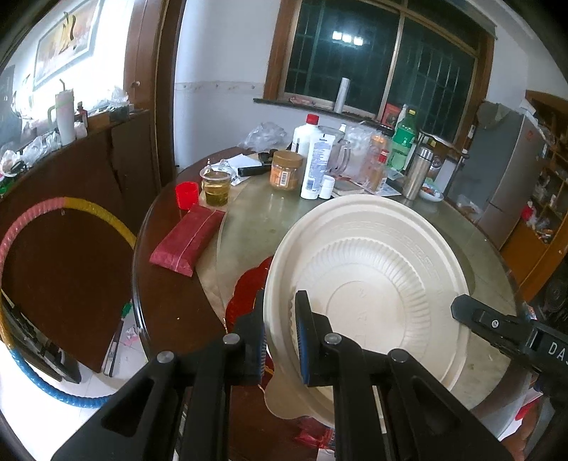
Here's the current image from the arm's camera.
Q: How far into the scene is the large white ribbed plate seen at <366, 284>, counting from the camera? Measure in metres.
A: 0.147 m
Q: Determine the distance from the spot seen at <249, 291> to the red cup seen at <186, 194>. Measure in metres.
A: 0.301 m
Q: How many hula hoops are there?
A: One
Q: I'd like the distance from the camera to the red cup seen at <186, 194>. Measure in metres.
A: 0.427 m
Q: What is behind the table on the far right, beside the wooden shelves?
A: A grey fridge
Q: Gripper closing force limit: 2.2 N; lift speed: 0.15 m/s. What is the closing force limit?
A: 2.2 N
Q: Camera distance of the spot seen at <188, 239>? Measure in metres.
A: 0.349 m
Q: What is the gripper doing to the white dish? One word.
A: Holding
